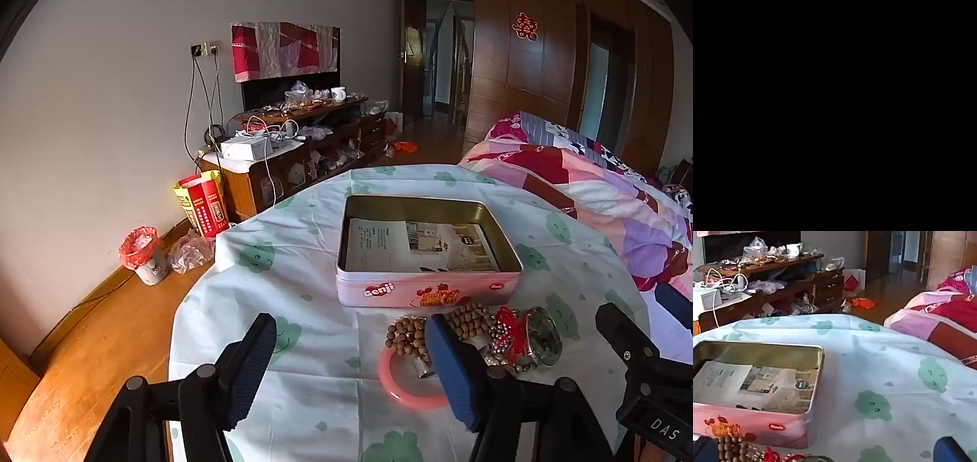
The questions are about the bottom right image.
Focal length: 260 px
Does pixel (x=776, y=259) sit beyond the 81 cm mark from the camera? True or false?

True.

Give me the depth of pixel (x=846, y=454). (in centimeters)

Roughly 24.7 cm.

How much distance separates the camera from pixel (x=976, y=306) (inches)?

Roughly 31.1 in.

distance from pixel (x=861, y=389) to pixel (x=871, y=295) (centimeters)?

Roughly 269.8 cm.

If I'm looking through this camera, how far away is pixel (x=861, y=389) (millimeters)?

Roughly 349 mm.

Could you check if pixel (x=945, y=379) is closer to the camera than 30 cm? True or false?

False.

